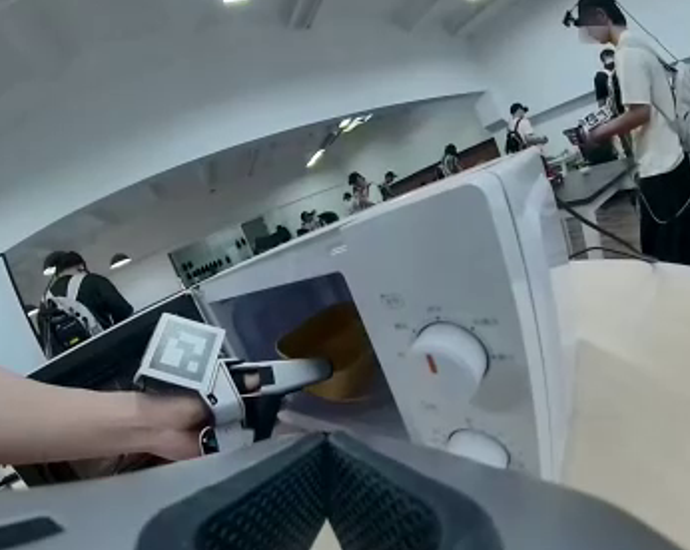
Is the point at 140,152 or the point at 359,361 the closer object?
the point at 359,361

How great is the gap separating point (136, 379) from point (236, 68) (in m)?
3.462

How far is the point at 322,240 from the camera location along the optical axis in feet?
0.703

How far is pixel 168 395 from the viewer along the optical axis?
0.773 ft

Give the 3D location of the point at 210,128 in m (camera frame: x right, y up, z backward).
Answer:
(-1.322, 1.459, -2.656)

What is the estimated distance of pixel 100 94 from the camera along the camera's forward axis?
2.156 metres

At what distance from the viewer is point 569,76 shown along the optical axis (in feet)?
10.173

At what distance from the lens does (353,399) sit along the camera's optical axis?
1.124 feet

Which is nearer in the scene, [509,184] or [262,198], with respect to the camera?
[509,184]

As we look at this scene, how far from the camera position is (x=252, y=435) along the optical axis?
0.868 feet

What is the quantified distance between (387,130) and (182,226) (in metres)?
3.496

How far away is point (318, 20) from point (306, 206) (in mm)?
2507

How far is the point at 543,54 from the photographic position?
126.59 inches

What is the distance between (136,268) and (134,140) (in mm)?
1952

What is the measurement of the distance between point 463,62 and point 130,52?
4378mm

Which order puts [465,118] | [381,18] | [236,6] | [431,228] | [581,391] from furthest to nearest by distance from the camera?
[465,118]
[381,18]
[236,6]
[581,391]
[431,228]

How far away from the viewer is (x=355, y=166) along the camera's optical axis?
15.371ft

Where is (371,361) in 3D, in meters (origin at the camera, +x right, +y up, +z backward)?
(0.033, -0.105, -0.354)

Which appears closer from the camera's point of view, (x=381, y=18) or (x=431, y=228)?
(x=431, y=228)

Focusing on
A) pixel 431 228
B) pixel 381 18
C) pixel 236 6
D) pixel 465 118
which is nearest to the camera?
pixel 431 228

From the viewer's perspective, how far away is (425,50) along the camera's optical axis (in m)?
3.603

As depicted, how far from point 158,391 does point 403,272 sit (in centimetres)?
24.2

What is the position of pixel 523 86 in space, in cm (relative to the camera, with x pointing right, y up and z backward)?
(262.8, 276.3, -366.3)
